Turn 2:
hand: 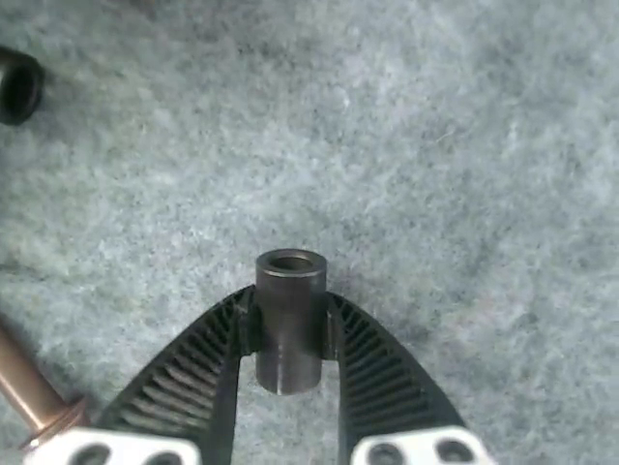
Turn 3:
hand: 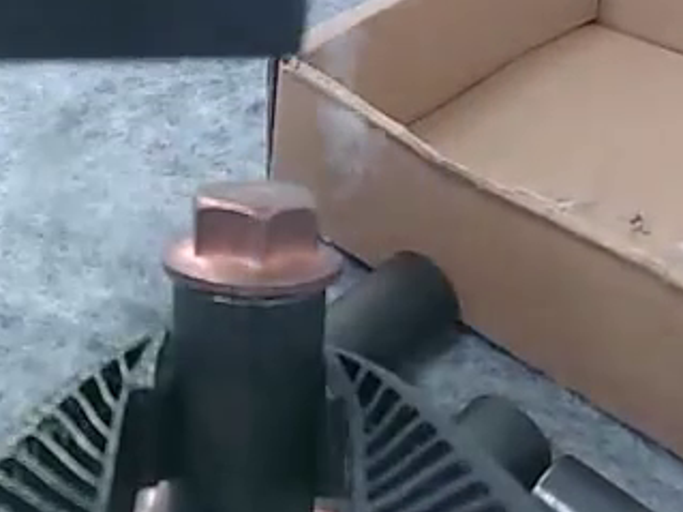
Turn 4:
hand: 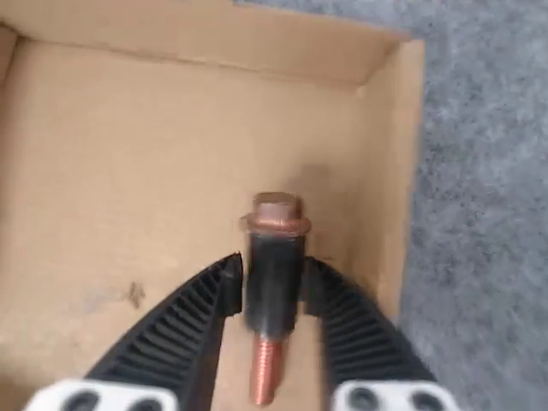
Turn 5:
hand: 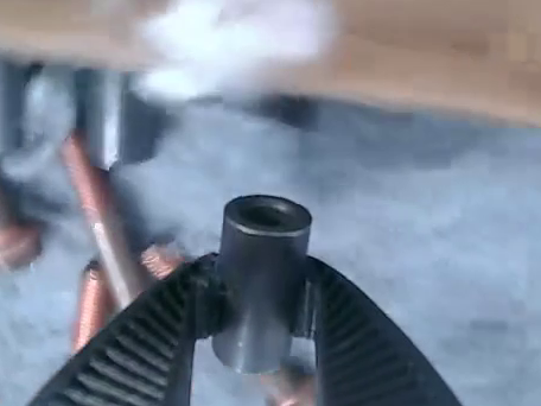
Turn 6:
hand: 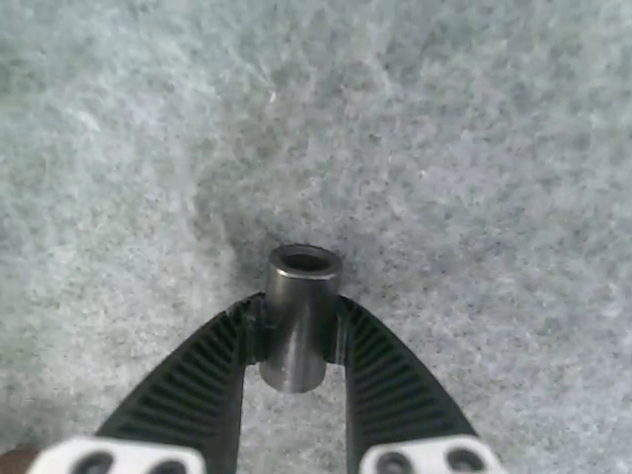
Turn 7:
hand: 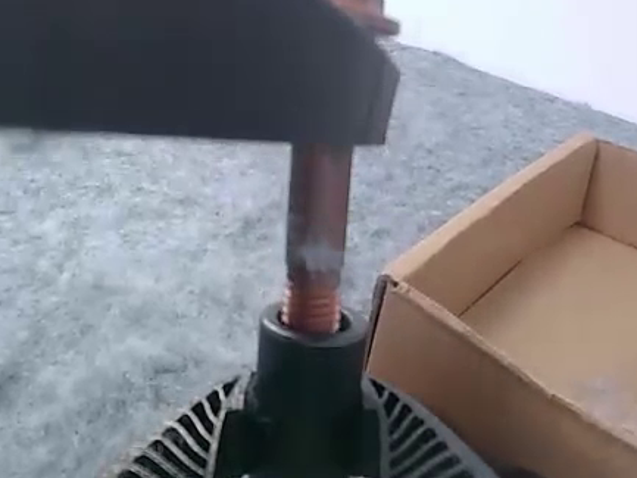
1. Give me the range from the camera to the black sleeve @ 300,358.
It's roughly 0.111 m from the lens.
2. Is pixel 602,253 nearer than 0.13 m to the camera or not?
no
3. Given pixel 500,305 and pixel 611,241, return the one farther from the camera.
I'd go with pixel 611,241.
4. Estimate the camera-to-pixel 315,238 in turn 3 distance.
0.121 m or so.
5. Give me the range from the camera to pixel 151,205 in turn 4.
I'd estimate 0.177 m.
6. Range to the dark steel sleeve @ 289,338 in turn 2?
0.114 m.
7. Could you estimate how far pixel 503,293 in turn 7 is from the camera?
Around 0.254 m.
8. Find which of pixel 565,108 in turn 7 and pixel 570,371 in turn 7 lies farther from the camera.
Pixel 565,108 in turn 7.
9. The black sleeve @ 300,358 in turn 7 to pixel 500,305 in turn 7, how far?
Estimated: 0.155 m.
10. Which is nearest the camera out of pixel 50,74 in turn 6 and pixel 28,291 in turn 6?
Pixel 50,74 in turn 6 is nearer.
